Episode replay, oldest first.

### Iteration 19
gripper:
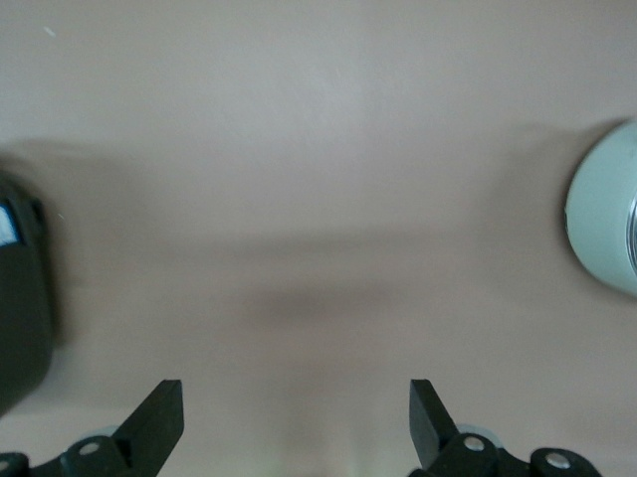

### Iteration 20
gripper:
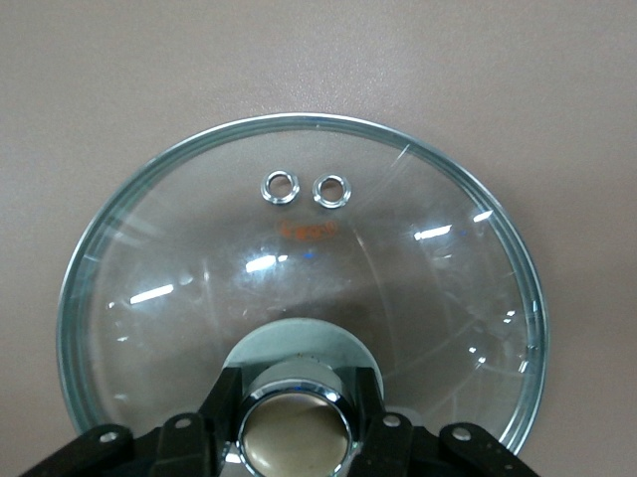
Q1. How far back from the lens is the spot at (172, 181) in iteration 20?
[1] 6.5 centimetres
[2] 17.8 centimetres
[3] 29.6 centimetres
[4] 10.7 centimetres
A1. 2

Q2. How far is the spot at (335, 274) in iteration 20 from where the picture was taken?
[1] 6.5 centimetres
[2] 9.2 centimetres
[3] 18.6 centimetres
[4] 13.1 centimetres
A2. 3

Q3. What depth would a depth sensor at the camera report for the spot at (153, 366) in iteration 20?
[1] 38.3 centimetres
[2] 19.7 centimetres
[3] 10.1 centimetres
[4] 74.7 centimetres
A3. 2

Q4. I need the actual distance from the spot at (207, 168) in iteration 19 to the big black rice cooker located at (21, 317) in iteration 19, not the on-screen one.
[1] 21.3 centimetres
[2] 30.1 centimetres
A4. 2

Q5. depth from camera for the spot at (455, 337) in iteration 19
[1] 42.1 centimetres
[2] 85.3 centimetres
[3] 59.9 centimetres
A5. 3

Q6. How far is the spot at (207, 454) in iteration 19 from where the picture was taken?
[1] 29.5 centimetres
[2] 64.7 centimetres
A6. 2

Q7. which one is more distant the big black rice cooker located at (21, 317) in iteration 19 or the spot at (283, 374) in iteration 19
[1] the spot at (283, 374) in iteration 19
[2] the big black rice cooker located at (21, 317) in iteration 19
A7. 1

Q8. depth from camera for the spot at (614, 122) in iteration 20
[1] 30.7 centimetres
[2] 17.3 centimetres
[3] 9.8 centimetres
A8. 2

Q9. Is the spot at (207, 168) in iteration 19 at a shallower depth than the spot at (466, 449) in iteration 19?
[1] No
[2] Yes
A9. 1

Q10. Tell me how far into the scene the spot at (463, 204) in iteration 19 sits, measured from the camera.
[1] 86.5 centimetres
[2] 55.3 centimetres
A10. 2

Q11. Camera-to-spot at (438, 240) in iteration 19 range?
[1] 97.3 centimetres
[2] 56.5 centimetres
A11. 2

